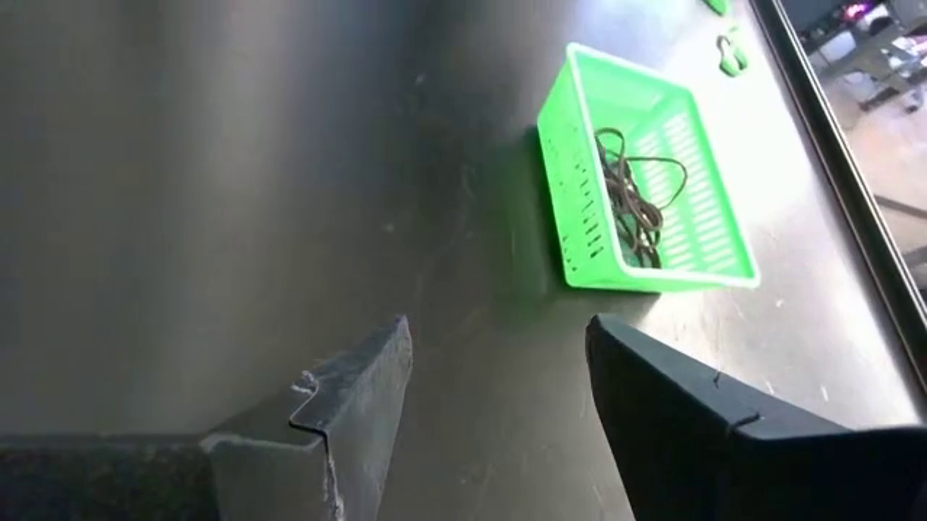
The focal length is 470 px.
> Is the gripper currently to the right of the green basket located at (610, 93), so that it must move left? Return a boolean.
false
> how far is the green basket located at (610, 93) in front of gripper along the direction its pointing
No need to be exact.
~24 cm
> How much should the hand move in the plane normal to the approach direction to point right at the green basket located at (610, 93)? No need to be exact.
right 9 cm / up 5 cm
